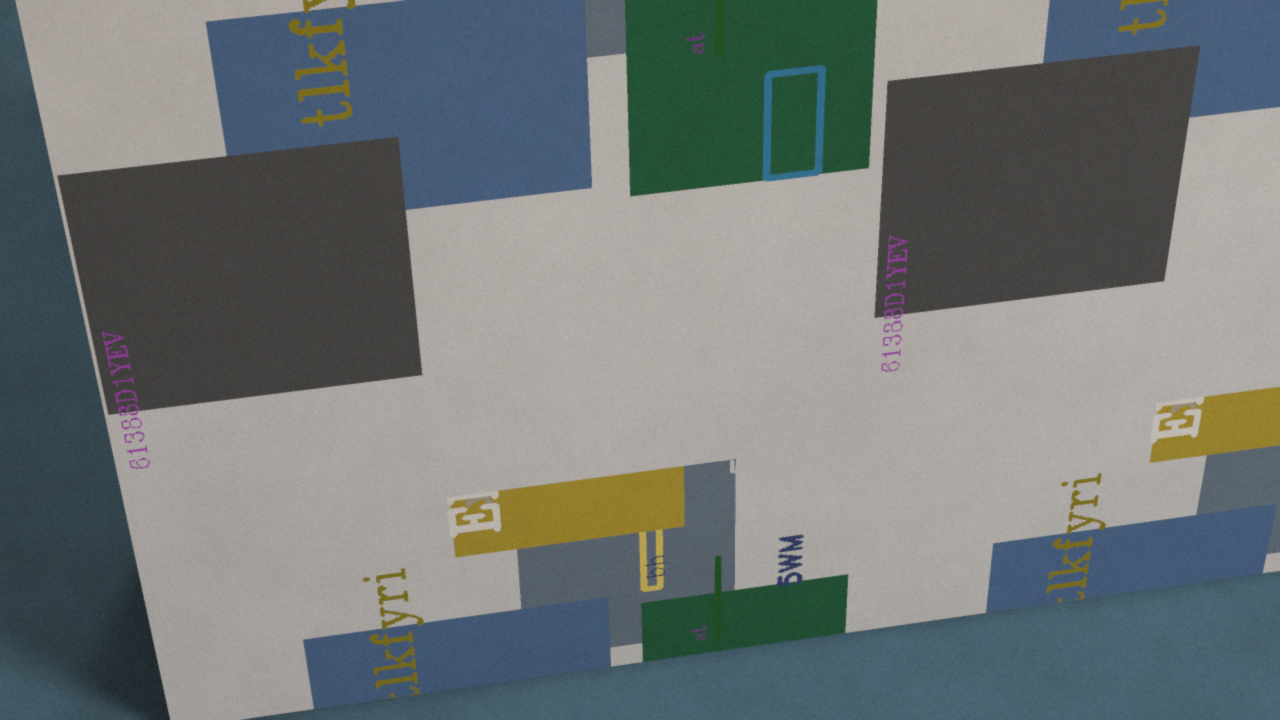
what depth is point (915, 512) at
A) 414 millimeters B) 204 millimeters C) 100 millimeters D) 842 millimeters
A) 414 millimeters
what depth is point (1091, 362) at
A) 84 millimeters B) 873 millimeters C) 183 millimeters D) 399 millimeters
D) 399 millimeters
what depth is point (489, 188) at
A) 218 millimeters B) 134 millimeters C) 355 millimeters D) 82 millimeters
C) 355 millimeters
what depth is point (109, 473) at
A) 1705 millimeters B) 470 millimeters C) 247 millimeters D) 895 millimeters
B) 470 millimeters
